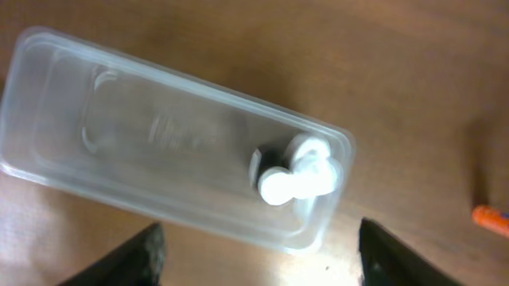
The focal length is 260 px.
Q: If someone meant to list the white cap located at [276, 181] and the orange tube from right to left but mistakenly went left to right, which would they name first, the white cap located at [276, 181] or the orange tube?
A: The white cap.
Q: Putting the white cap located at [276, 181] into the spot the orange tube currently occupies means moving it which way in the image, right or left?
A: Right.
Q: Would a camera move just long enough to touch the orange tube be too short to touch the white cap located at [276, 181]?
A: No.
